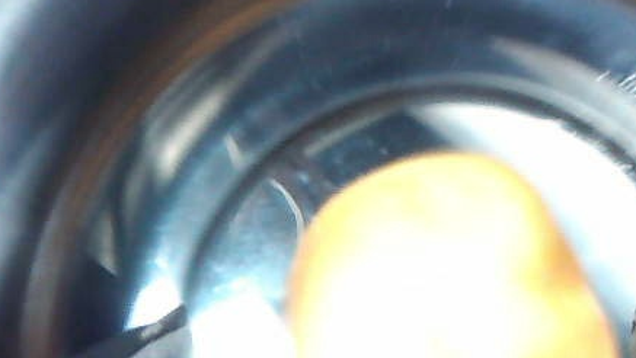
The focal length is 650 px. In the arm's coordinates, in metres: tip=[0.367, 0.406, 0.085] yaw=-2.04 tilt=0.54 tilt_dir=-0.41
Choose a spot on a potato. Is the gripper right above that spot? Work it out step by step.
Potato: at (444, 342)
Where the gripper would land: (412, 322)
Gap right in the picture ≈ 0.007 m
Gap up in the picture ≈ -0.002 m
Picture right, in the arm's axes = (cos(yaw), sin(yaw)) = (cos(-2.04), sin(-2.04)) = (-0.452, -0.892)
Picture up, in the arm's axes = (-sin(yaw), cos(yaw)) = (0.892, -0.452)
Move = gap right · picture right + gap up · picture up = 0.007 · (-0.452, -0.892) + (-0.002) · (0.892, -0.452) = (-0.005, -0.005) m
New position = tip + move = (0.367, 0.406) + (-0.005, -0.005) = (0.362, 0.401) m
Length of the move = √((-0.005)² + (-0.005)²) = 0.007 m
Lined up (within 0.02 m)? 0.007 < 0.02, so yes
